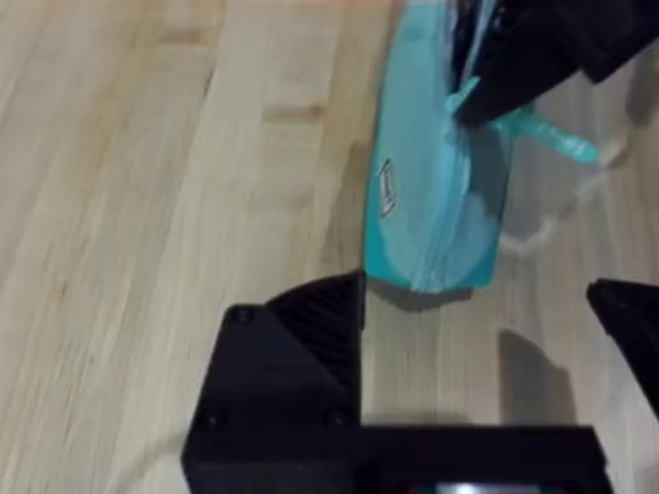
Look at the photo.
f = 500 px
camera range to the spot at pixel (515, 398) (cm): 29.9
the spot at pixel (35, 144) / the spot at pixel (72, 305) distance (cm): 12.8
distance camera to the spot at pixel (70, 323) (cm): 32.4
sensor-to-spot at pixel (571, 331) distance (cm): 31.4
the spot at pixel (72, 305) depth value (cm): 32.8
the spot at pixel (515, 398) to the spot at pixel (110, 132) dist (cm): 33.4
